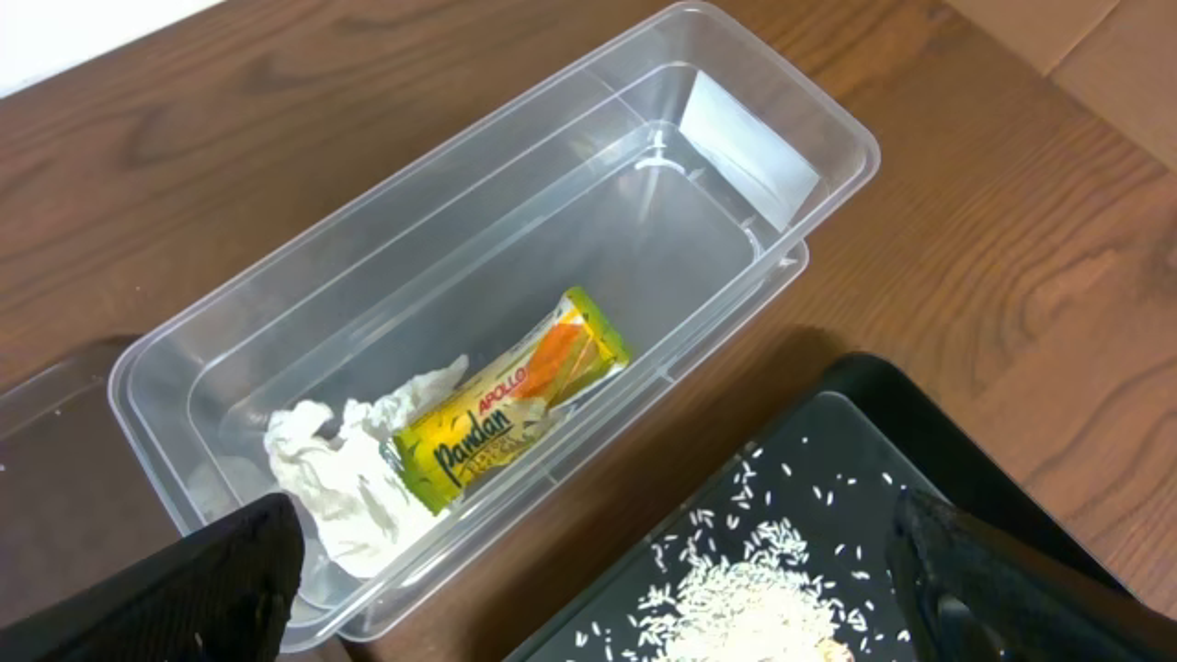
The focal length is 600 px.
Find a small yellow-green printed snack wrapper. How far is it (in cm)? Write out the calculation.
Pixel: (488, 423)
Endpoints: (407, 487), (605, 322)
Apparent size = √((605 - 407)² + (487 - 322)²) = 258 px
Real size ≈ 13.1 cm
Distance = focal length × real size / apparent size = 600 × 13.1 / 258 = 30.5 cm
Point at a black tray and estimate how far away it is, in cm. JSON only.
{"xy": [868, 433], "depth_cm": 32.5}
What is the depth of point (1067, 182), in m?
0.40
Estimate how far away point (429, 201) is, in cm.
27.8
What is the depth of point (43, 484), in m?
0.30
